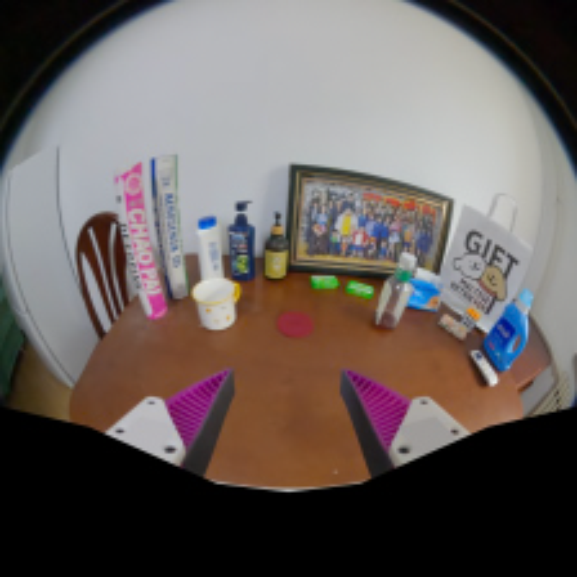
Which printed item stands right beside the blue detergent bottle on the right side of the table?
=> The white gift bag
How far into the scene is the small dark bottle seen at 276,248, counting from the camera? Answer in cm. Just the number.
=> 62.8
What distance separates the surface at 359,258 from the camera? Answer in cm. Just the number.
=> 72.9
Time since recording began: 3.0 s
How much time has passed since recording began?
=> 3.0 s
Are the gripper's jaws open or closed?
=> The gripper is open.
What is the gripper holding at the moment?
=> Nothing
I need to know: is the white bottle seen at 209,251 over 44 centimeters from the camera? Yes or no?
=> Yes.
